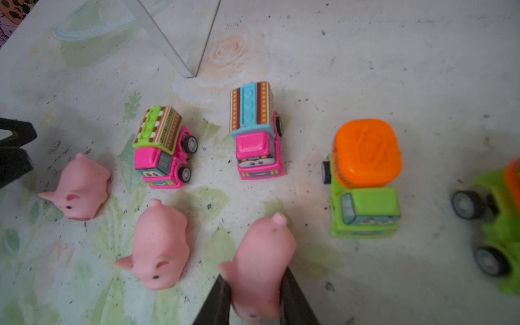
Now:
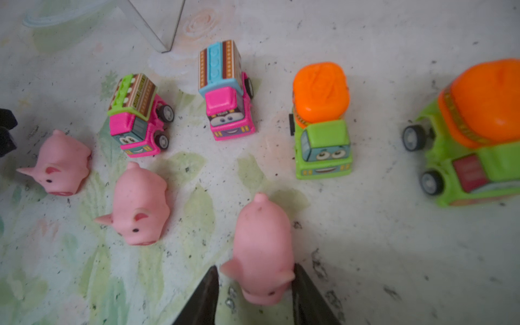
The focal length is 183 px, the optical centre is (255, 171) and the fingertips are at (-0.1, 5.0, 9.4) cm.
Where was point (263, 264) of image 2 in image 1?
out of view
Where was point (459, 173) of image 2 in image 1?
out of view
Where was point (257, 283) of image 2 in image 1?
out of view
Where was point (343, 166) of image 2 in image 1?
[387, 231]
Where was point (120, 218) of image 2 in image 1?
[140, 263]
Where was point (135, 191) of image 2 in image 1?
[157, 234]
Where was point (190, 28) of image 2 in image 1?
[217, 54]
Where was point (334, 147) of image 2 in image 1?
[382, 217]
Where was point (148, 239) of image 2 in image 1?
[167, 284]
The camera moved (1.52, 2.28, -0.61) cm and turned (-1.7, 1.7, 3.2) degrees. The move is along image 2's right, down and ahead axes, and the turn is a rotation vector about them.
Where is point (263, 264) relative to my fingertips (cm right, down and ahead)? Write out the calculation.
Match in image 1: out of view, so can't triangulate
Depth by eye ≈ 8.2 cm
Right of the camera ≈ 0.4 cm
Down from the camera ≈ 3.9 cm
From the fingertips = (right, down, depth) - fingertips = (0.4, 3.9, 8.2) - (-0.1, 5.0, 9.4) = (0.5, -1.1, -1.2) cm
Between the fingers? maybe
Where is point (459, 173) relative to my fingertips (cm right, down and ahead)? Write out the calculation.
Match in image 1: out of view, so can't triangulate
Depth by eye ≈ 7.6 cm
Right of the camera = (x - centre x) · depth / focal length = (459 - 255) · 7.6 / 183 = 8.5 cm
Down from the camera = (y - centre y) · depth / focal length = (173 - 171) · 7.6 / 183 = 0.1 cm
From the fingertips = (right, down, depth) - fingertips = (8.5, 0.1, 7.6) - (-0.1, 5.0, 9.4) = (8.6, -4.9, -1.8) cm
Between the fingers? no
